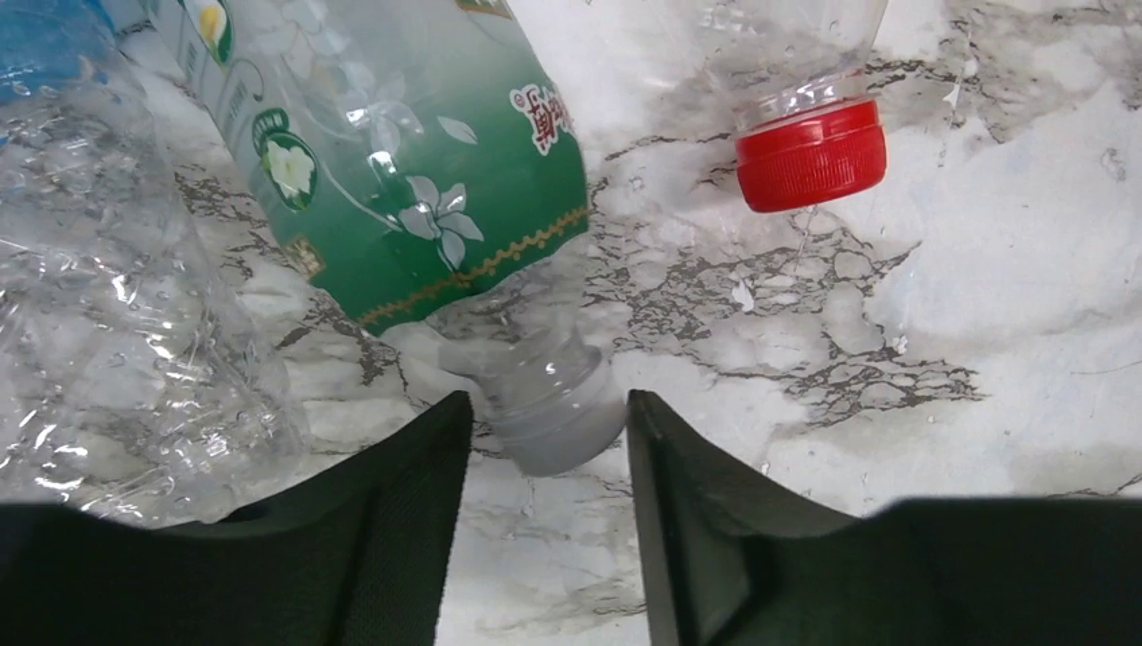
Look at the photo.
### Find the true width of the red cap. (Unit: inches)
0.7

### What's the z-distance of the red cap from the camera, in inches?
4.9

